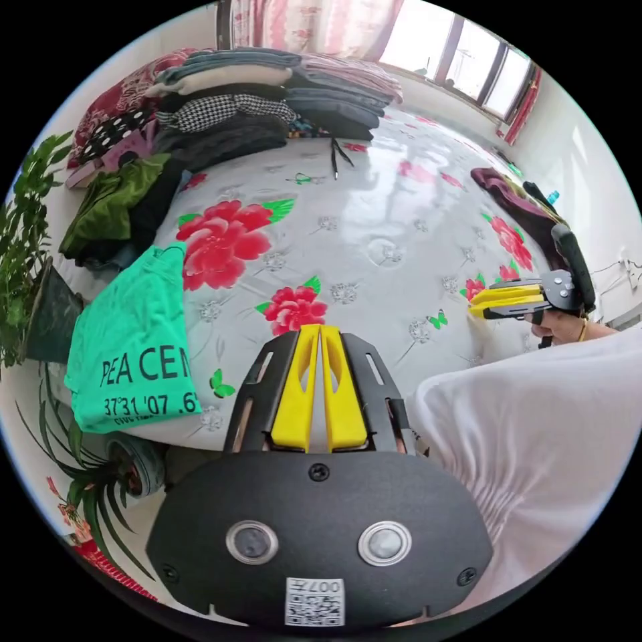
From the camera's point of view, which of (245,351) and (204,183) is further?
(204,183)

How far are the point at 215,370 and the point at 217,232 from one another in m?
0.251

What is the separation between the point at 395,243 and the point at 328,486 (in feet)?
1.108

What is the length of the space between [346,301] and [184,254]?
0.292 metres

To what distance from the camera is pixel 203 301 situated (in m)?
0.255

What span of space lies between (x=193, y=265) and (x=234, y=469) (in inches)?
13.24

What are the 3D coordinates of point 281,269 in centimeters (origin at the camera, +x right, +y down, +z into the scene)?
(-6.3, -8.6, 27.8)

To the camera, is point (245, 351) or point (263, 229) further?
point (263, 229)

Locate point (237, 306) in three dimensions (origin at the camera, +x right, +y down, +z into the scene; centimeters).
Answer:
(-12.5, -2.8, 25.6)

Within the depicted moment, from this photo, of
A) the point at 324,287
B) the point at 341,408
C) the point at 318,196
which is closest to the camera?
the point at 341,408

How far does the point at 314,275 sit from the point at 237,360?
6.51 inches

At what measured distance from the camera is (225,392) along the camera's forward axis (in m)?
0.219

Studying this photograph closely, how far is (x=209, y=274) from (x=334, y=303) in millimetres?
208

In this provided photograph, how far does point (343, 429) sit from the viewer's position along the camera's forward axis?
0.064 metres

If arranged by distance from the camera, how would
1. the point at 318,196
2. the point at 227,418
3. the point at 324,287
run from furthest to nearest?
the point at 318,196, the point at 324,287, the point at 227,418

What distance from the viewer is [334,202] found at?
1.090ft

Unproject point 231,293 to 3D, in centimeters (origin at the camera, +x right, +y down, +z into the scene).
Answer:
(-13.9, -4.9, 26.2)

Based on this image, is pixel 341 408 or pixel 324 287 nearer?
pixel 341 408

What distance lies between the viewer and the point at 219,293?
26.0 cm

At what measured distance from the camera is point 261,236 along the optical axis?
0.295 m

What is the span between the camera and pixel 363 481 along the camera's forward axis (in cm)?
4.3

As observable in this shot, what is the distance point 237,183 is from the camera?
1.120 feet

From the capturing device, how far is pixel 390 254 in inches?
11.22
